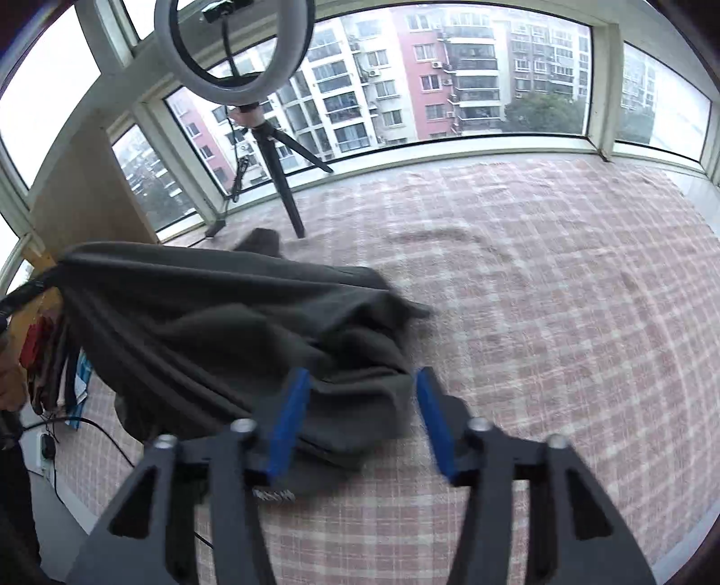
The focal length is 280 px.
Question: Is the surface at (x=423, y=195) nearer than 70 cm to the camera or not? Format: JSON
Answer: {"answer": true}

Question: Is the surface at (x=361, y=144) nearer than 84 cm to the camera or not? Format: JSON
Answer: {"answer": true}

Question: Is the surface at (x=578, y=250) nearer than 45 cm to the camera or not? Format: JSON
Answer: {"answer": true}

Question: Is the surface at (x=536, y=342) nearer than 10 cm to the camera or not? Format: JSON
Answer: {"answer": false}

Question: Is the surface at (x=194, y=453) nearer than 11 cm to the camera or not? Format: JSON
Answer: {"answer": true}

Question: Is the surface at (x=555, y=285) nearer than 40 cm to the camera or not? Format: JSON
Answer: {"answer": true}

